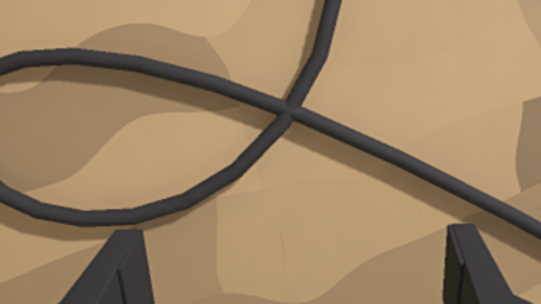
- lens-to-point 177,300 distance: 25.0 cm
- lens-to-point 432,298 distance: 24.3 cm
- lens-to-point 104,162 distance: 24.5 cm
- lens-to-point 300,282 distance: 24.5 cm
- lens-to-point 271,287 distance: 24.7 cm
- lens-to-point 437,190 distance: 23.6 cm
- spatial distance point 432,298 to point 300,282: 5.7 cm
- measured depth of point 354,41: 23.1 cm
